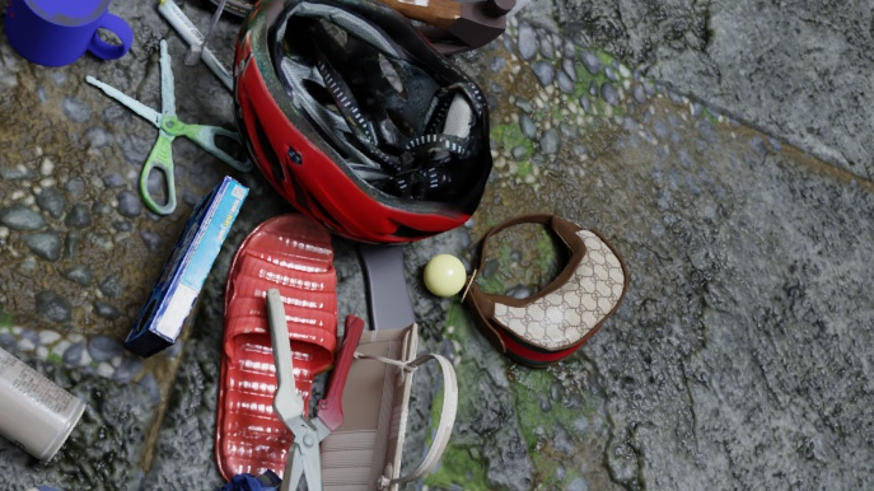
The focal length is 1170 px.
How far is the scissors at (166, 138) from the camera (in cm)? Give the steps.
Opposite edges: (89, 75), (157, 214)
Real size across the view ≈ 14.2 cm
Apparent size = √((157 - 89)² + (214 - 75)²) = 155 px
Depth = focal length · real size / apparent size = 1170 · 14.2 / 155 = 107.2 cm
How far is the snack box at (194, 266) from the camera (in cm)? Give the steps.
Opposite edges: (235, 179), (142, 357)
Real size across the view ≈ 16.8 cm
Apparent size = √((235 - 142)² + (357 - 179)²) = 201 px
Depth = focal length · real size / apparent size = 1170 · 16.8 / 201 = 97.8 cm
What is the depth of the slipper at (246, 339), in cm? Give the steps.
Opposite edges: (291, 213), (271, 471)
Real size across the view ≈ 22.3 cm
Apparent size = √((291 - 271)² + (471 - 213)²) = 259 px
Depth = focal length · real size / apparent size = 1170 · 22.3 / 259 = 100.7 cm
